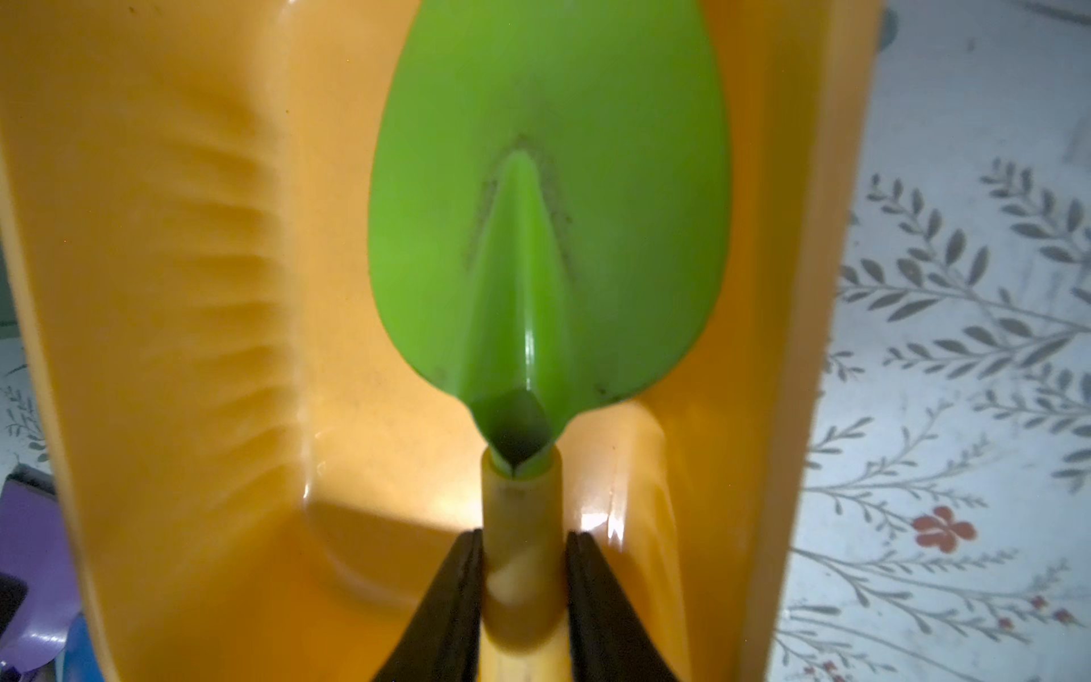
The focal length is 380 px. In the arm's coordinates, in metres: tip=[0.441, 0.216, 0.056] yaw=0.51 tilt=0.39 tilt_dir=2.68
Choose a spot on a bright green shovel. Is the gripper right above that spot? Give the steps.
Bright green shovel: pixel (547, 240)
Going straight down, the gripper lands at: (531, 552)
Offset right in the image ~ 0.006 m
Offset up in the image ~ 0.070 m
Image right, in the arm's axes = (cos(yaw), sin(yaw)) = (cos(0.51), sin(0.51)) = (0.873, 0.488)
Image up, in the arm's axes = (-sin(yaw), cos(yaw)) = (-0.488, 0.873)
Move = offset right * image right + offset up * image up = 0.006 * (0.873, 0.488) + 0.070 * (-0.488, 0.873) = (-0.029, 0.064) m
Goal = tip + move = (0.441, 0.216) + (-0.029, 0.064) = (0.412, 0.280) m
Distance to move = sqrt((-0.029)**2 + 0.064**2) = 0.070 m
Lined up (within 0.02 m)? 0.070 >= 0.02, so no
